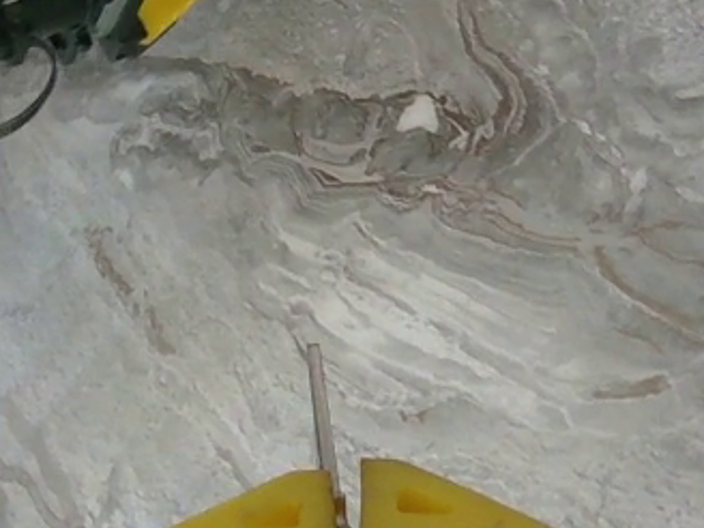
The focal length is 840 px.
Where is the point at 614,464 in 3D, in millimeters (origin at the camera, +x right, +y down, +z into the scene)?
(81, 61, 265)

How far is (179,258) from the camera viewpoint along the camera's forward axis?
426mm

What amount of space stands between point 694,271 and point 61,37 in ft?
0.877

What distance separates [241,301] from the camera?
15.29 inches

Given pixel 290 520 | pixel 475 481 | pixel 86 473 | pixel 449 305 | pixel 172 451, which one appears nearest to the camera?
pixel 290 520

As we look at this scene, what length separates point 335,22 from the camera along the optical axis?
1.351 feet

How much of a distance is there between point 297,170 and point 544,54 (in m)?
0.127

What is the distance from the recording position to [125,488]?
1.300 feet

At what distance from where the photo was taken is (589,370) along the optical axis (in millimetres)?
279

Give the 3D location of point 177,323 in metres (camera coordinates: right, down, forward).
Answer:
(-0.085, 0.028, 0.411)

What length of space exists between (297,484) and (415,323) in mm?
241

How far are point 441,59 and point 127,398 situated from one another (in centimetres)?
22.2

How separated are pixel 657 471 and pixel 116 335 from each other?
0.281 metres

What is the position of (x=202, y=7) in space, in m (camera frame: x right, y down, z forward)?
(-0.089, -0.153, 0.489)

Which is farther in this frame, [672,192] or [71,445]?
[71,445]

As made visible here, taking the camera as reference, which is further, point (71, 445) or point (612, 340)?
point (71, 445)

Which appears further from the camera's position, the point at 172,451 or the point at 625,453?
the point at 172,451

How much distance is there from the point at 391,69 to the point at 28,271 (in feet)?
0.888

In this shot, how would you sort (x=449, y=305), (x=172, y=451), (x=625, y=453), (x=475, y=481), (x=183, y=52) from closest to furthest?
1. (x=625, y=453)
2. (x=475, y=481)
3. (x=449, y=305)
4. (x=172, y=451)
5. (x=183, y=52)

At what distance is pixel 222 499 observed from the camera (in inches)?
14.11

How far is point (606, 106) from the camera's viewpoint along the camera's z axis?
0.305 metres

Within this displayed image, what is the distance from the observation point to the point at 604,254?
28.8 cm

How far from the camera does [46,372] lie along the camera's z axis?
1.527 ft
